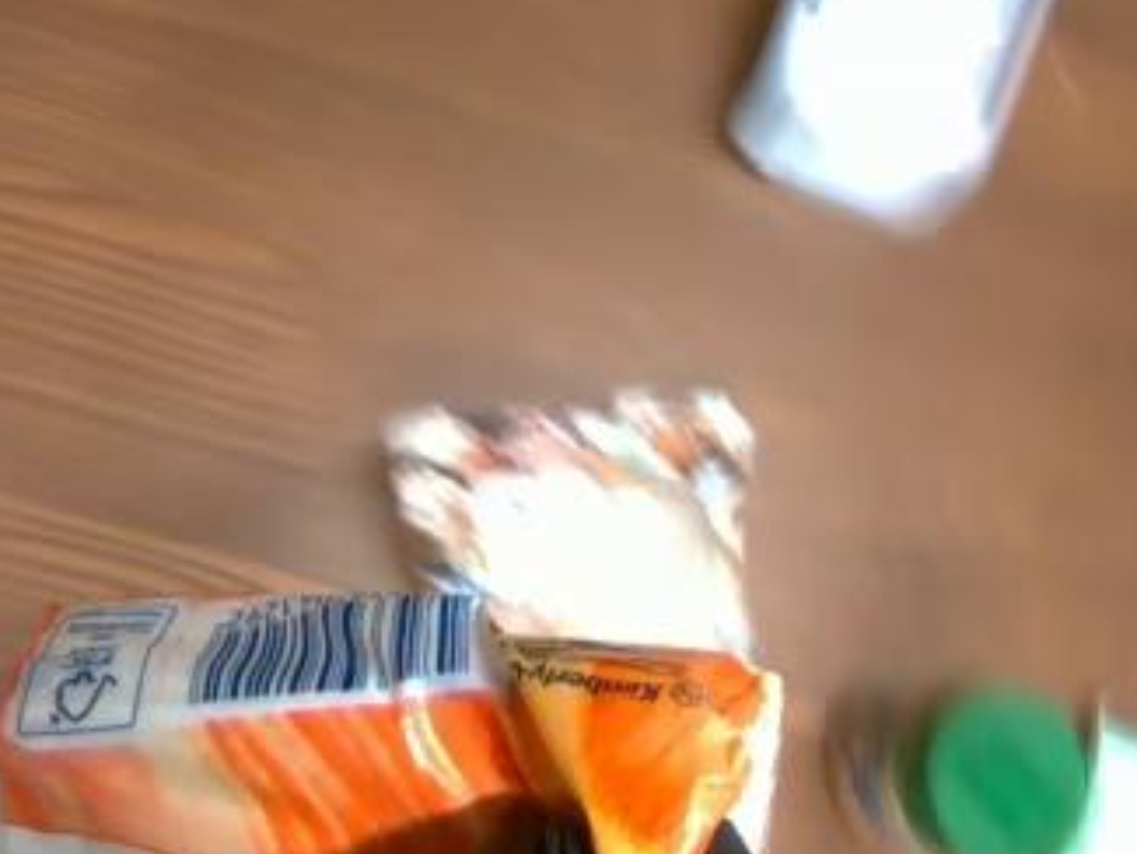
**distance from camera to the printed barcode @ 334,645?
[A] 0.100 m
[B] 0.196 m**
[A]

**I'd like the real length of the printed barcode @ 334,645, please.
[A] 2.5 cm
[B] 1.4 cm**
[A]

